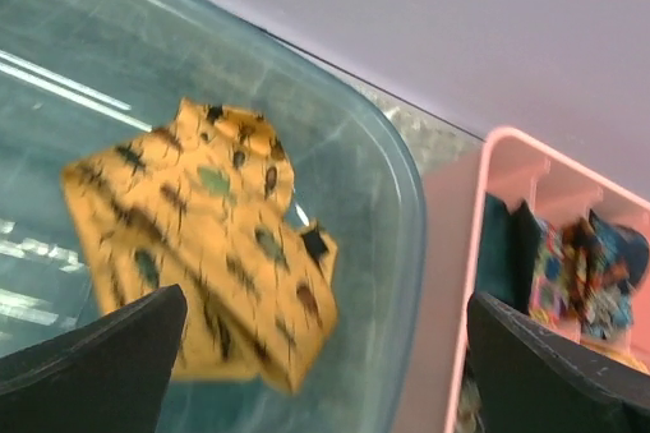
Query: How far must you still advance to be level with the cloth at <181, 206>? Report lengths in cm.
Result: 8.5 cm.
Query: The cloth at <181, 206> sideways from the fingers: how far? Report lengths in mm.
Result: Left 73 mm.
